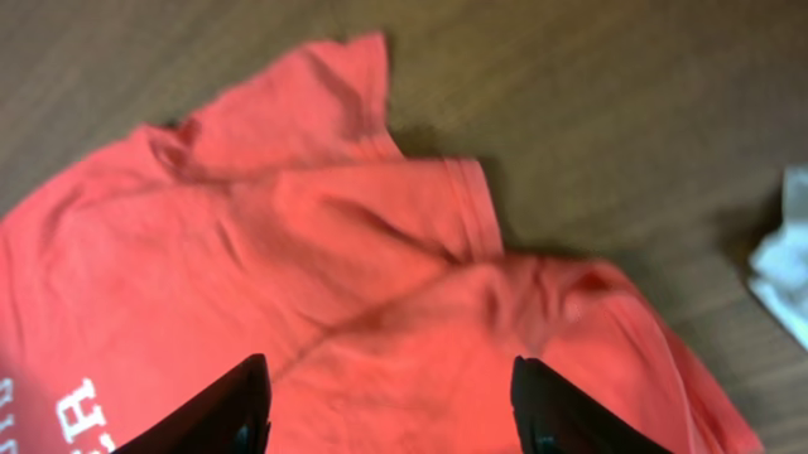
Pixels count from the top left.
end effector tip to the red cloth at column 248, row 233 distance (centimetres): 18.4
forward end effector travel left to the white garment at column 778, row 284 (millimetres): 56
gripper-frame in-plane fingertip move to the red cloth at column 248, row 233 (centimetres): left 9.4 / down 3.7
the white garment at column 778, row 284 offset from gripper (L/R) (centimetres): right 13.9
